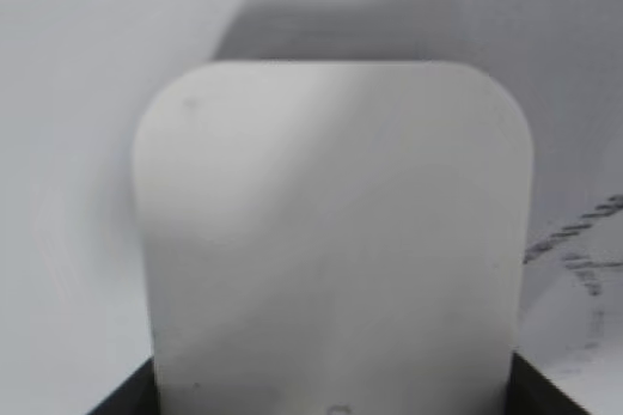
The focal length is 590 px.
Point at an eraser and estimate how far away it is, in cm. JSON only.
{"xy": [329, 274], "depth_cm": 9.2}
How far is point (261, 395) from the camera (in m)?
0.10
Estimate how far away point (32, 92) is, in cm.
11.7
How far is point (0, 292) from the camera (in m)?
0.14
